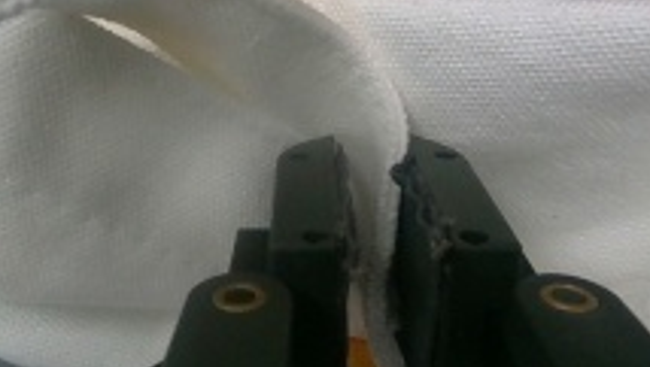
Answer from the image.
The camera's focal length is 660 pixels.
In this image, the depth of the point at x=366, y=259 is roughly 9 cm.
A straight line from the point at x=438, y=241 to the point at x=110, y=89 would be 4 cm long.
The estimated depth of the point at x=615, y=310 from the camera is 7 cm.
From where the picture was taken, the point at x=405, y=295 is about 8 cm away.
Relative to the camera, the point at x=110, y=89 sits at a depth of 8 cm.
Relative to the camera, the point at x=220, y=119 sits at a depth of 9 cm.
